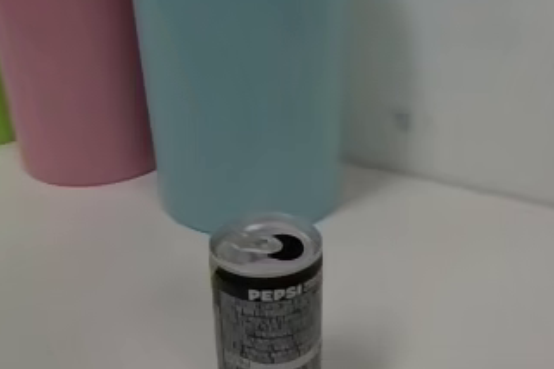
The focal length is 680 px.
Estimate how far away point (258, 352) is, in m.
0.312
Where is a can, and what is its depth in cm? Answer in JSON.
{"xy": [266, 287], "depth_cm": 29.3}
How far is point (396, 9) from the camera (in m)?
0.534
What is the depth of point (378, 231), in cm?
51.2
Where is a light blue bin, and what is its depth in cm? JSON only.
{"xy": [240, 35], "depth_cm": 43.9}
